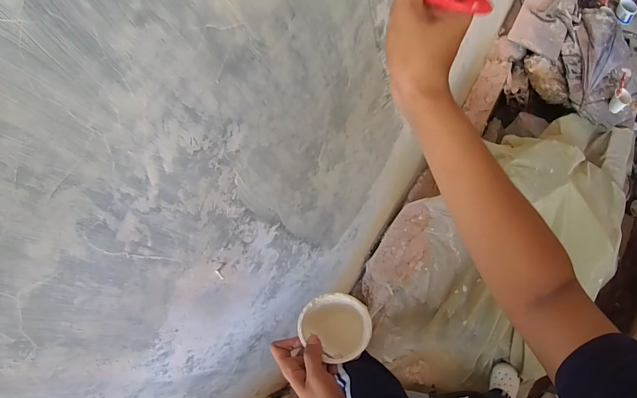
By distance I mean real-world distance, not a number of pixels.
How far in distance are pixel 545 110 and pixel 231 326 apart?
159.4 cm

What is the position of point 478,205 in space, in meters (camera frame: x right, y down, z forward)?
(0.132, 0.007, 0.291)

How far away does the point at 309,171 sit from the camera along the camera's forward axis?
602mm

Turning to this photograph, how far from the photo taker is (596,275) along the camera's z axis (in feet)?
3.250

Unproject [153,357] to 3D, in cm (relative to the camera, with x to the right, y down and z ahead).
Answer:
(-24.5, 24.1, 48.2)

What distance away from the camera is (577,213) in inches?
34.32

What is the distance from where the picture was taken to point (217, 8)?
283mm

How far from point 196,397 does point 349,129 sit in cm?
64.9

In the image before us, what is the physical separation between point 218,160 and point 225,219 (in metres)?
0.097

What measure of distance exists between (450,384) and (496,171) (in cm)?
137.6

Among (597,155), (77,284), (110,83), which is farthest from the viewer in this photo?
(597,155)

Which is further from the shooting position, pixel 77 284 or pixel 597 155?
pixel 597 155

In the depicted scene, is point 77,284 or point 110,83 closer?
point 110,83

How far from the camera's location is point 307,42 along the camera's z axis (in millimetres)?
418

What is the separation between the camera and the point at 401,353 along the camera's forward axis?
1.368 m

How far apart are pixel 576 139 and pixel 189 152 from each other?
1526 millimetres

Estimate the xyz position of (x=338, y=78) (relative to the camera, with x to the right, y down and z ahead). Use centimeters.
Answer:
(2.9, -17.5, 52.5)

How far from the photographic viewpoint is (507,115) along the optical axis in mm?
1529

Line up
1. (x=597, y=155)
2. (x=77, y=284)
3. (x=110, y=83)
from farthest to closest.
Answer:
1. (x=597, y=155)
2. (x=77, y=284)
3. (x=110, y=83)

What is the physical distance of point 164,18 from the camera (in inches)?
9.76

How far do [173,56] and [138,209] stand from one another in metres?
0.151

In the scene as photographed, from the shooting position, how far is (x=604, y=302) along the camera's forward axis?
57.62 inches
